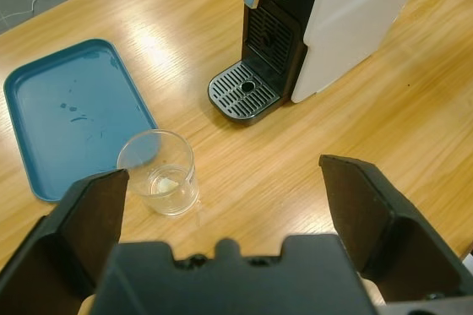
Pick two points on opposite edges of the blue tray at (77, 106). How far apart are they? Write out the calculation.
Actual size ≈ 17.4 cm
Edges: (19, 144), (132, 83)
Size in the image = √((132 − 19)² + (144 − 83)²) = 128 px
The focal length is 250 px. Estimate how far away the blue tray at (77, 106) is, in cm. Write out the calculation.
Distance = focal length × actual size / size in the image = 250 × 17.4 / 128 = 34.0 cm
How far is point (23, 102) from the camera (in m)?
0.361
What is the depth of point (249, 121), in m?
0.328
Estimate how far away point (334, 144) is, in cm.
33.7
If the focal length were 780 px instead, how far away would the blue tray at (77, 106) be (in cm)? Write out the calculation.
Distance = focal length × actual size / size in the image = 780 × 17.4 / 128 = 106.0 cm
